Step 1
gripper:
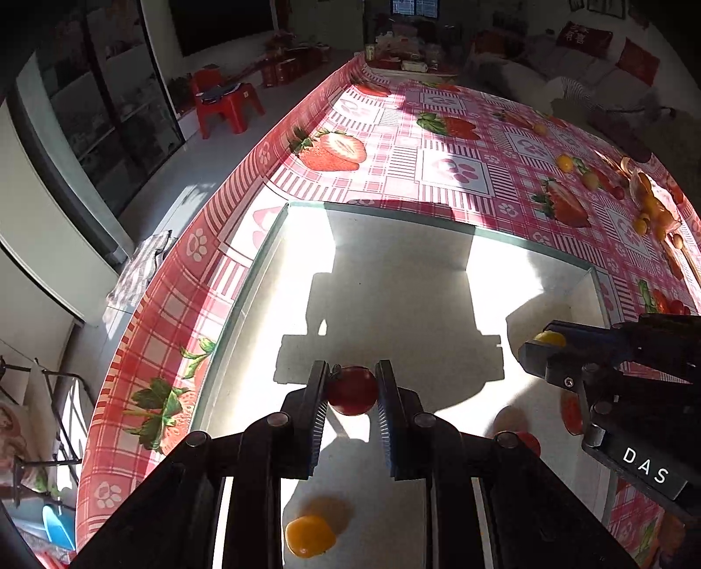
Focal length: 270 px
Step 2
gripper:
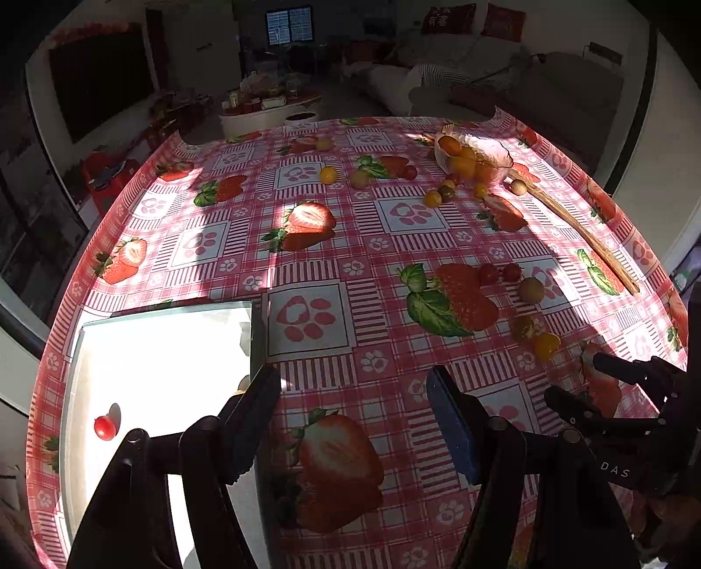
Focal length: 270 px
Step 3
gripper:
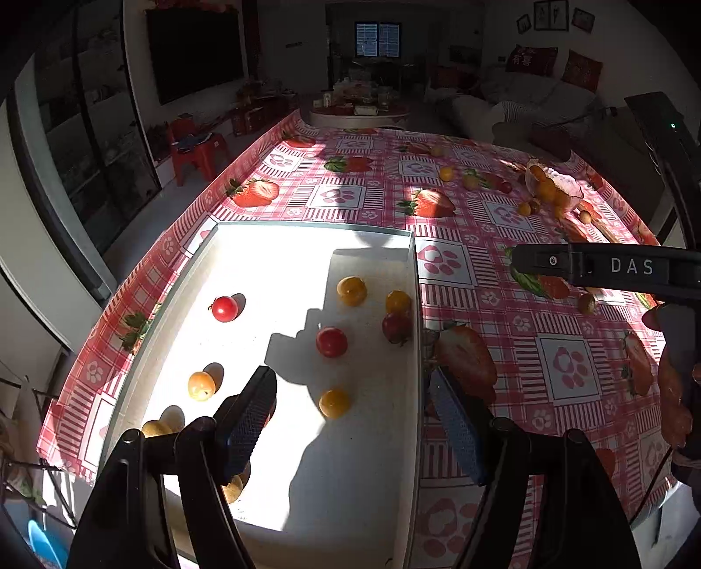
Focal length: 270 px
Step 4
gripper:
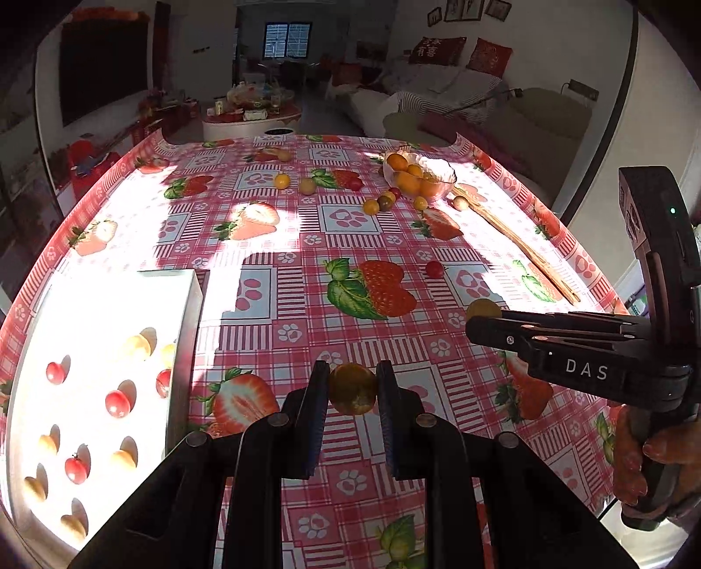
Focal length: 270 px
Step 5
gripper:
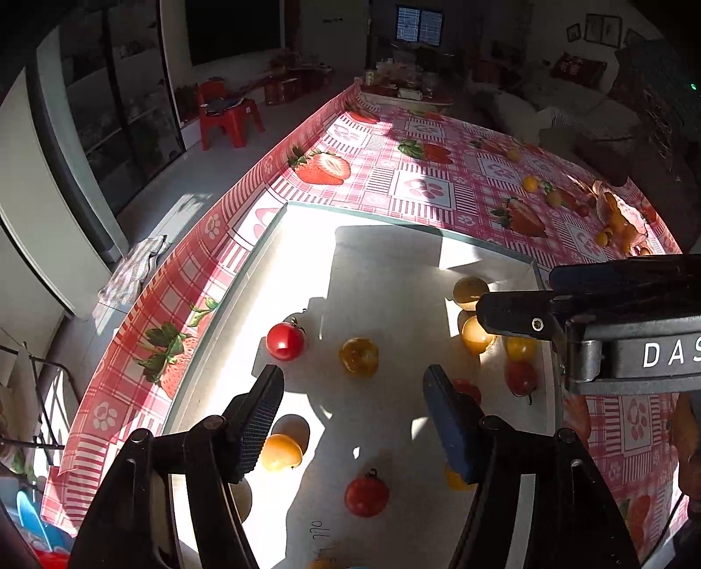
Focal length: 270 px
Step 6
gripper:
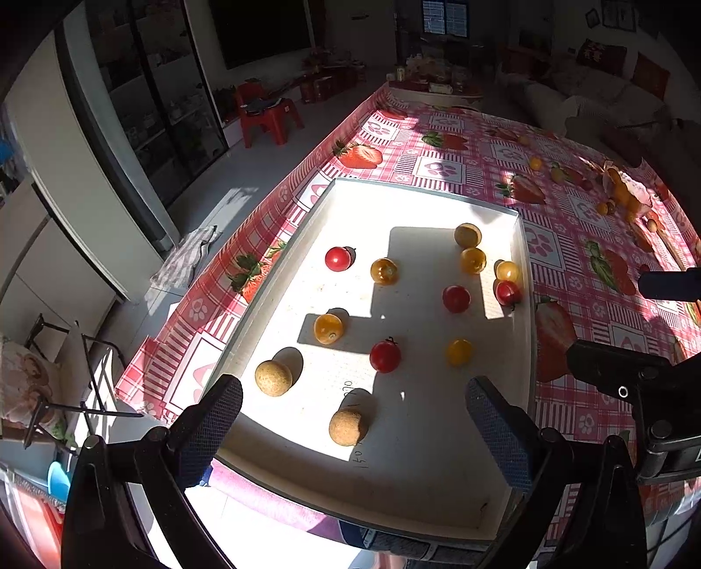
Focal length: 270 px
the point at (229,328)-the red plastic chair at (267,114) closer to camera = the point at (229,328)
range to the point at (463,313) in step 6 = 20.9 cm
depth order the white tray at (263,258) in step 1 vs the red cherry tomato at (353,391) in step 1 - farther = the white tray
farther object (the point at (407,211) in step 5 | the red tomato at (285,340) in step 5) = the point at (407,211) in step 5
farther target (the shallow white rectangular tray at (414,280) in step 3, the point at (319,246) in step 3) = the point at (319,246) in step 3
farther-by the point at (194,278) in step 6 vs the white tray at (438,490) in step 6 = 90.6 cm
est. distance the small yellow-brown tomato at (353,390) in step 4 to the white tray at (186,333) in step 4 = 14.5 cm
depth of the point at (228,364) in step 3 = 19.1 cm
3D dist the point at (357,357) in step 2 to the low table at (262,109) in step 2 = 172.8 cm
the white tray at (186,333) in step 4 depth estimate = 17.8 cm
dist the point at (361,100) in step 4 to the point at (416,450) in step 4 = 261.1 cm
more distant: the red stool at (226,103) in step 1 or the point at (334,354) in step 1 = the red stool at (226,103) in step 1
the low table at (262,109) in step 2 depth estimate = 129.5 cm
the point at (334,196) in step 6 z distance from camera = 28.3 cm
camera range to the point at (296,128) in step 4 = 161.6 cm
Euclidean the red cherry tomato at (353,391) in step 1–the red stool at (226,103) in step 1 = 197.1 cm
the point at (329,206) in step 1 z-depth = 15.0 cm
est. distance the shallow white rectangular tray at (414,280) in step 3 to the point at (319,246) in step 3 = 10.9 cm
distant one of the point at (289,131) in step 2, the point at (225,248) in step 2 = the point at (289,131) in step 2
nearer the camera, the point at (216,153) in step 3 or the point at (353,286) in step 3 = the point at (353,286) in step 3
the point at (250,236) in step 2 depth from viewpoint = 28.1 cm
